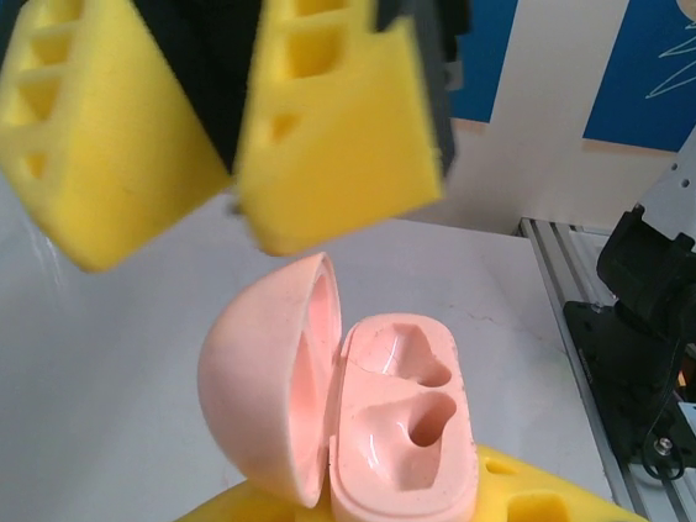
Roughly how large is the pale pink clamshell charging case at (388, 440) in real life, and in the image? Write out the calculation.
Physical size ≈ 4.4 cm
Endpoints: (235, 298), (471, 517)
Size in pixels = √((471 - 235)² + (517 - 298)²) = 322 px
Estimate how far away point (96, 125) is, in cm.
9.1
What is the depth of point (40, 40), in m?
0.096
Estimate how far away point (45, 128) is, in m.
0.088
